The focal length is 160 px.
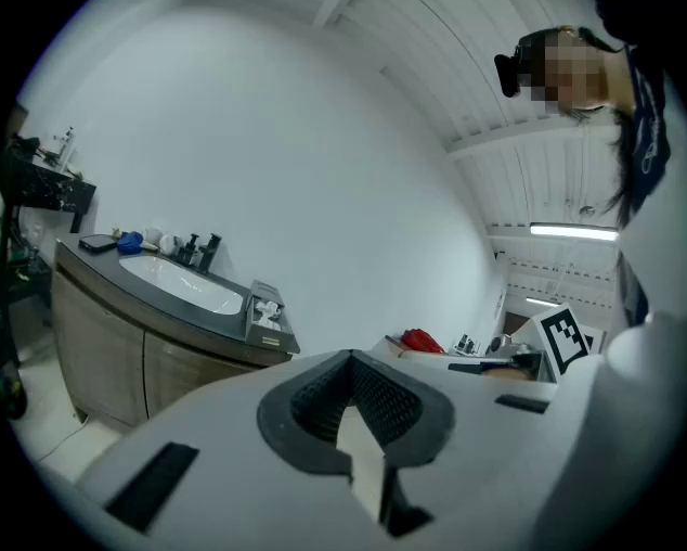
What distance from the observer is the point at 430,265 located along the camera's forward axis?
148.1cm

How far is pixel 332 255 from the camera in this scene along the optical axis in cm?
96.6

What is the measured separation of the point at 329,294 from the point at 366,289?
0.924 ft

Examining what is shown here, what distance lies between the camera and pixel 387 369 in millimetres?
81

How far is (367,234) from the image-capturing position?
3.501ft

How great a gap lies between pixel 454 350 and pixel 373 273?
7.040 ft

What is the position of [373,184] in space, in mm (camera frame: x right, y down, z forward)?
(203, -621, 1024)

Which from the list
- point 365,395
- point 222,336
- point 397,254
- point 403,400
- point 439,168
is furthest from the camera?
point 439,168

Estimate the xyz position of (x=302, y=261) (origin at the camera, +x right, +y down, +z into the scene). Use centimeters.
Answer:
(-22.5, -7.5, 88.7)

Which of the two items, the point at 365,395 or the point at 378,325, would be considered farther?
the point at 378,325

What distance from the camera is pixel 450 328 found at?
78.62 inches

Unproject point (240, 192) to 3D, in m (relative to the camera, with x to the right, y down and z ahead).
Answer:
(-0.501, -0.400, 0.665)

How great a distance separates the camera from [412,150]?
45.47 inches

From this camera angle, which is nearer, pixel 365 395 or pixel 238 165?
pixel 365 395

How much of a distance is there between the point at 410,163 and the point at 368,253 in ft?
2.920

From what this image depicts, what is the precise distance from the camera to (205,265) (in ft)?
1.980

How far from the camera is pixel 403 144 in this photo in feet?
3.605

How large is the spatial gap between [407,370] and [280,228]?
0.857 m

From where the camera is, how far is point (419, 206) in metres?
1.290

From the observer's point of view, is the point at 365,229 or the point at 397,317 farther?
the point at 397,317

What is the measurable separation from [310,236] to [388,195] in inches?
26.30

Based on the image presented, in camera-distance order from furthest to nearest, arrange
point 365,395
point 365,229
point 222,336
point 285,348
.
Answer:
point 365,229, point 285,348, point 222,336, point 365,395

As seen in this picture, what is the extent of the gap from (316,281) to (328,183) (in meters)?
0.577
